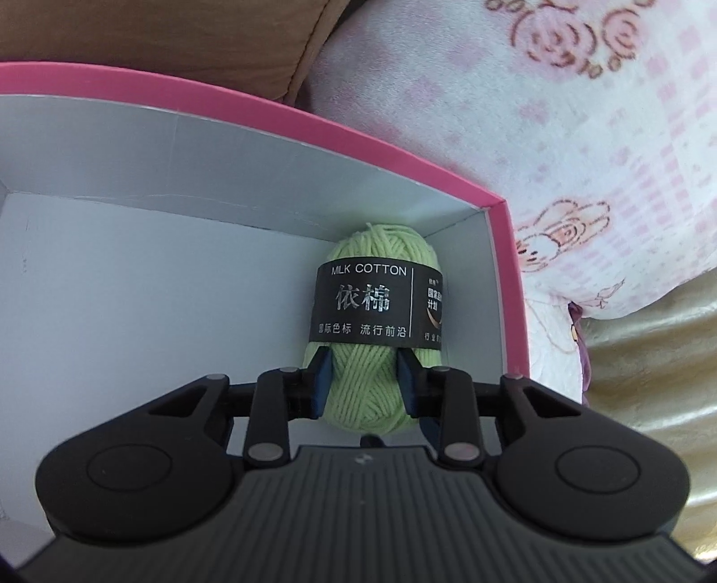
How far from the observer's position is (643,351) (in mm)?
538

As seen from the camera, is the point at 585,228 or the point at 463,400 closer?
the point at 463,400

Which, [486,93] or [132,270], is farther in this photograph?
[132,270]

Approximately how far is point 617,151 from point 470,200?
0.105 meters

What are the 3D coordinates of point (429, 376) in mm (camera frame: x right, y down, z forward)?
(24, 35, 111)

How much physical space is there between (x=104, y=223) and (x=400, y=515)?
0.645ft

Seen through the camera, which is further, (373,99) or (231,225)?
(231,225)

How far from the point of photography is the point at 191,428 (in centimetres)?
6.4

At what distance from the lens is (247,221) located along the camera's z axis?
18.7 cm

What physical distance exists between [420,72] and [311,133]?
61mm

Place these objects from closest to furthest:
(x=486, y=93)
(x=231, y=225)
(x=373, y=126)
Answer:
1. (x=486, y=93)
2. (x=373, y=126)
3. (x=231, y=225)

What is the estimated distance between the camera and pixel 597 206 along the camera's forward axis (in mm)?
199

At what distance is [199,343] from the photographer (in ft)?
0.543

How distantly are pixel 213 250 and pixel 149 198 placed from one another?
5.0 cm

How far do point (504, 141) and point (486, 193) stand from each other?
0.029 meters

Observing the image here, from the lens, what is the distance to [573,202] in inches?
7.52

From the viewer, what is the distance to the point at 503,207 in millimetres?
164

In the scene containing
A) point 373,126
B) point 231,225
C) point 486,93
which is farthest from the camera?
point 231,225

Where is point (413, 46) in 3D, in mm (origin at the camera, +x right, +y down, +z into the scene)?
(23, -101, 121)

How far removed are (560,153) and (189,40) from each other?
0.183 m

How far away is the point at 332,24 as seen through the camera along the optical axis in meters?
0.111

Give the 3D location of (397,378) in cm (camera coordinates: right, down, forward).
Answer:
(1.6, 4.6, 14.5)

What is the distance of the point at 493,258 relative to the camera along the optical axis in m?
0.168
